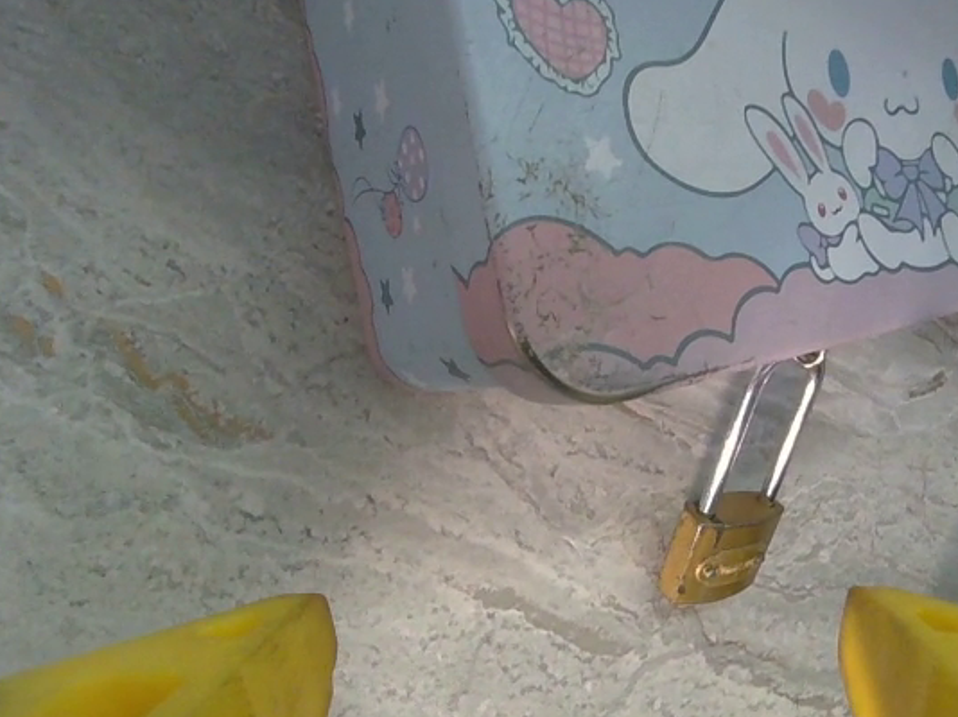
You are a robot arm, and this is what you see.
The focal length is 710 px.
The padlock at (722, 535) — depth?
around 17.3 cm
Test item: indicate whether the padlock at (722, 535) is located left or right of the gripper.
right
